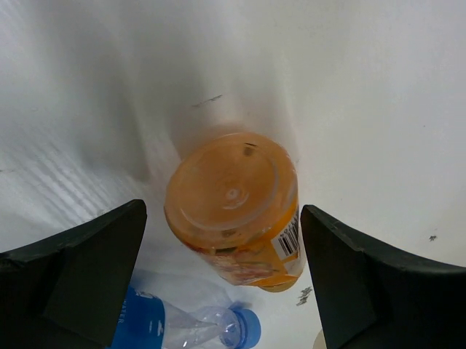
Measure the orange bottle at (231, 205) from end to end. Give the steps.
Physical size ≈ 8.0 cm
Opposite edges: (225, 135), (239, 284)
Apparent size = √((239 − 225)² + (284 − 135)²) = 150 px
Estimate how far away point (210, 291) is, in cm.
23.5
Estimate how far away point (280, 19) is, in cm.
13.8
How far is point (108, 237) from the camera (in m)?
0.11
